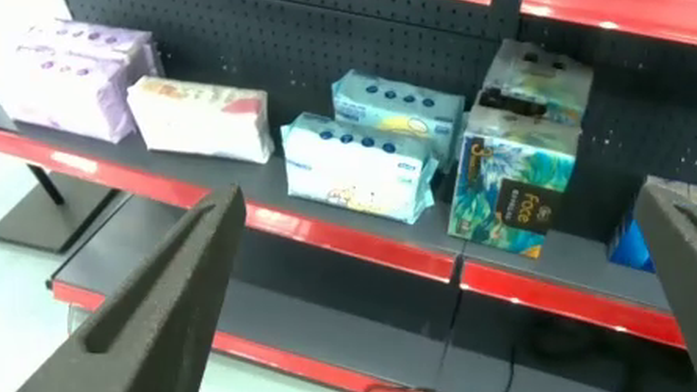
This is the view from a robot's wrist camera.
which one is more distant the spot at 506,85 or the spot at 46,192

spot at 46,192

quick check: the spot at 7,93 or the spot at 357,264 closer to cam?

spot at 7,93

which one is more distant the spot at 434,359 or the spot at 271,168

spot at 434,359

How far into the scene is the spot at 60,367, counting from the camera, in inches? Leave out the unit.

3.2

